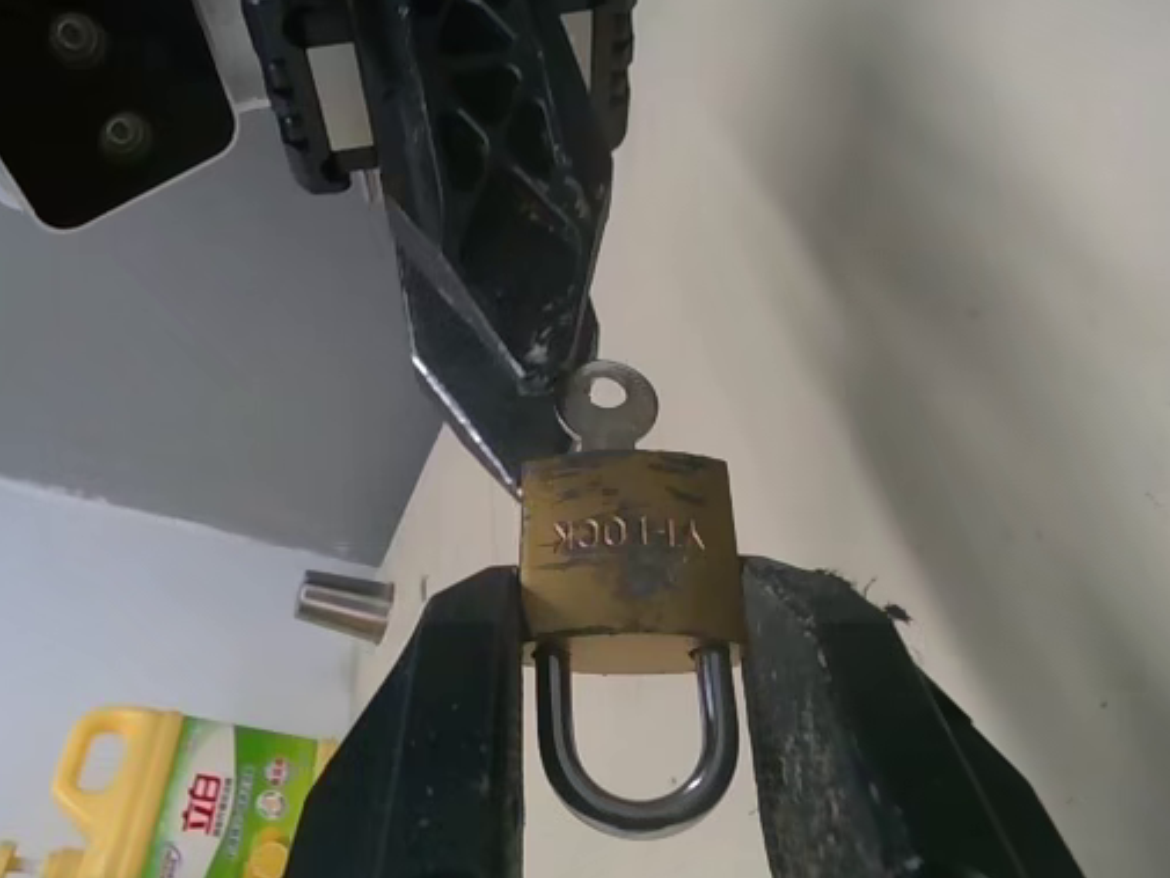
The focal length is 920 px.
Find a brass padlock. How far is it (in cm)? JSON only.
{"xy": [624, 545], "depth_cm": 9.5}
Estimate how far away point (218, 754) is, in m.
0.780
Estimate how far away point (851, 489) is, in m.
0.212
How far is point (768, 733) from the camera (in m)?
0.089
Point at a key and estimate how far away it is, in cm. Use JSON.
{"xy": [605, 406], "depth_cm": 11.2}
